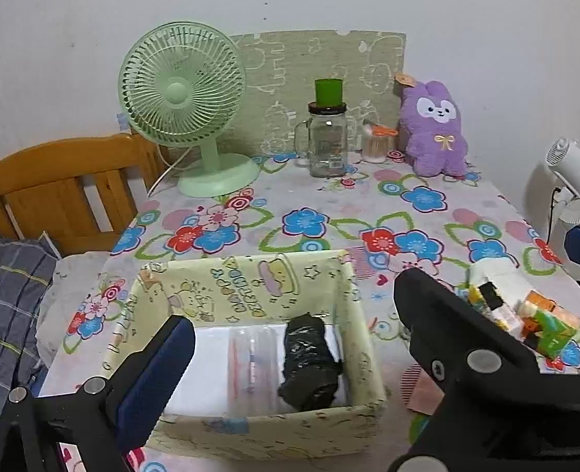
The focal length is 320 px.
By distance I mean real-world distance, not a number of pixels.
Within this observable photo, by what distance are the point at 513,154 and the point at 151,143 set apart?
3.050 feet

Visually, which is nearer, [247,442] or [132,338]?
[247,442]

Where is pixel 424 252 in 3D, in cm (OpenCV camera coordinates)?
(18.2, 2.3, 40.6)

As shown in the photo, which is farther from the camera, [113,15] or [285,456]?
[113,15]

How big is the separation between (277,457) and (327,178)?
0.50 m

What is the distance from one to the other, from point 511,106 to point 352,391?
78.8cm

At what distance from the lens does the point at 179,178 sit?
62.3 centimetres

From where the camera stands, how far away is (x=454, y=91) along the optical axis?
0.62 meters

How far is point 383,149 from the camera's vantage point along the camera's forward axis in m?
0.64

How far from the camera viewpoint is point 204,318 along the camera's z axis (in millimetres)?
311

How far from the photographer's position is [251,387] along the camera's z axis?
9.83 inches

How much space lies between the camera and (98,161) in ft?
2.26

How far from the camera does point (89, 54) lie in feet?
1.83

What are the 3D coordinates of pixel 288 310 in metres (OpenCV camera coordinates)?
(-0.002, 0.072, 0.303)

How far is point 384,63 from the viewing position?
59.3cm

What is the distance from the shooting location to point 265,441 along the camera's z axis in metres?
0.18

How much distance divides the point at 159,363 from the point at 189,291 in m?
0.21

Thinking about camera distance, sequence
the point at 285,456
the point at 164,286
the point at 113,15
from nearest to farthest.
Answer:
the point at 285,456, the point at 164,286, the point at 113,15

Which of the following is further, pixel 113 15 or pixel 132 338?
pixel 113 15

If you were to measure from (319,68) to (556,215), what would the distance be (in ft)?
2.35

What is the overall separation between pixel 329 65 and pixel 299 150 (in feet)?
0.68

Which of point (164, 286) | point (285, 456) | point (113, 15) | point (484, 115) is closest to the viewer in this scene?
point (285, 456)

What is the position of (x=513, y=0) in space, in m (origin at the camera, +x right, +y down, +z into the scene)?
(0.508, -0.561, 0.453)
